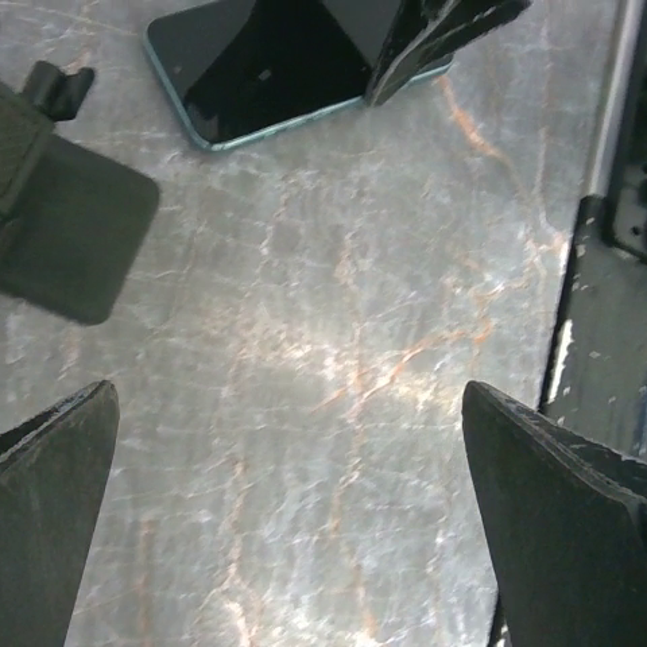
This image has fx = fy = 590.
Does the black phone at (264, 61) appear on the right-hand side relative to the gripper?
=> no
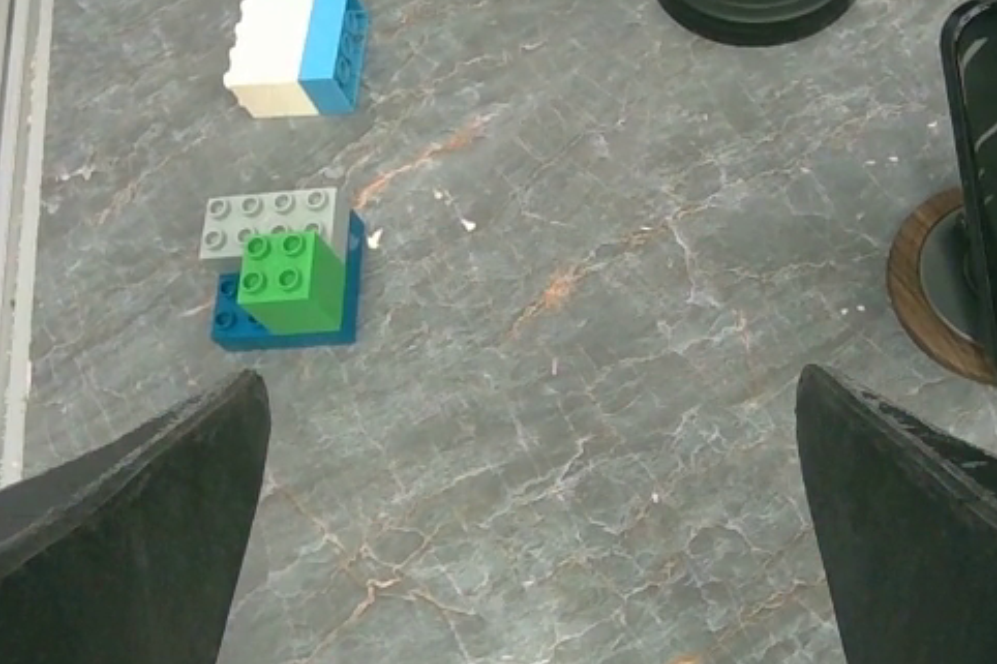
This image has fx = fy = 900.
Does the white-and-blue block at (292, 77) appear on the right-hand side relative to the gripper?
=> no
